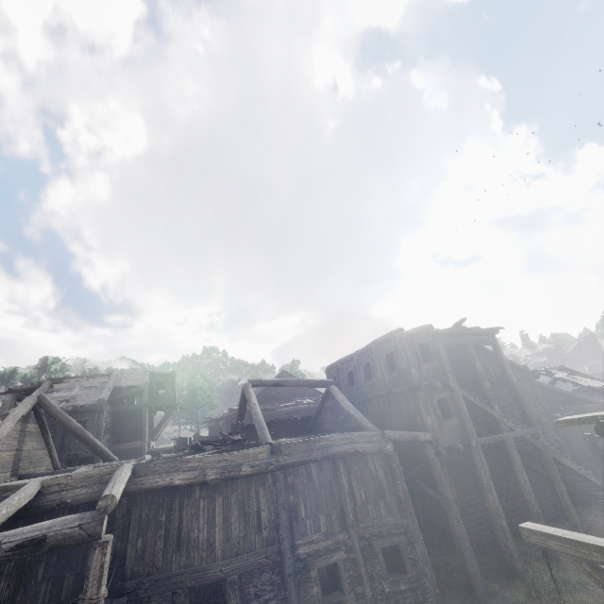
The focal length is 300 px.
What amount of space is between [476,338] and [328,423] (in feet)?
31.8

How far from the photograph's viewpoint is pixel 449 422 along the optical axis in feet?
46.9

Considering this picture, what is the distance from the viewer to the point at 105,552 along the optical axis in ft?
22.2

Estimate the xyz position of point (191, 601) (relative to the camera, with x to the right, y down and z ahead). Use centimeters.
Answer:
(-435, 1175, 1184)

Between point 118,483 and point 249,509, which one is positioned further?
point 249,509

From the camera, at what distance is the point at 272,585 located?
360 inches

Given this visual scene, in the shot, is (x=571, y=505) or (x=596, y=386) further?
(x=596, y=386)

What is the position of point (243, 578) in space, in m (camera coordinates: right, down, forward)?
(-1.74, 8.29, 9.04)

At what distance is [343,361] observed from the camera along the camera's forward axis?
20953mm

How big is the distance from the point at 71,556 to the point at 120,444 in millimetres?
16492

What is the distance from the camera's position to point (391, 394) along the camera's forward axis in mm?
16109

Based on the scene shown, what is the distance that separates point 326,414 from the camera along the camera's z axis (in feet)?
57.3

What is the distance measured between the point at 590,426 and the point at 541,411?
3.93 metres

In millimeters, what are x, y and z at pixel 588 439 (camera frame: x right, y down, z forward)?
(13011, 6238, 13719)

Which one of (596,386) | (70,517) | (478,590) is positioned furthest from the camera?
(596,386)

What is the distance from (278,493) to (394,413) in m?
8.01

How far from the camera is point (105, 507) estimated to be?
23.1 ft

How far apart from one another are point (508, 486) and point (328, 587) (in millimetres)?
11075

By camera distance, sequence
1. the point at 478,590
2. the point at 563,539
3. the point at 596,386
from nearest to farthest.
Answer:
1. the point at 563,539
2. the point at 478,590
3. the point at 596,386

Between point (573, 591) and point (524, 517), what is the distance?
6.03 m

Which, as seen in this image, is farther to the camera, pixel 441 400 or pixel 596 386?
pixel 596 386

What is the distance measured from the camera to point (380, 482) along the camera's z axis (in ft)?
37.8

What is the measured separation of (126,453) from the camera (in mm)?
24125
